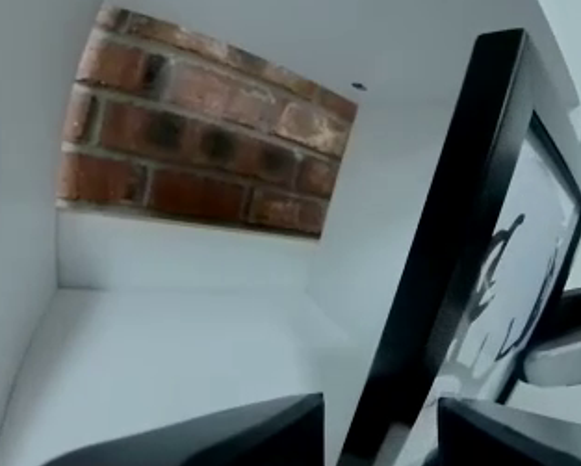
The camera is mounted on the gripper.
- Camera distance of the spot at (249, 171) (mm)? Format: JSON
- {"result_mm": 356}
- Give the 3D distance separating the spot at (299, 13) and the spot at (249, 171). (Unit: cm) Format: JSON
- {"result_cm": 21.9}
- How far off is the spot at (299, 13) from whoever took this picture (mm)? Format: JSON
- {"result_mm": 149}
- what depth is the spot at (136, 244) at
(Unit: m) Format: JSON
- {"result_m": 0.252}
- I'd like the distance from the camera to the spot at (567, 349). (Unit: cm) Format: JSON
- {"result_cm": 9.1}
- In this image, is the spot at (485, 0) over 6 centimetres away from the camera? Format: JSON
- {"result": true}
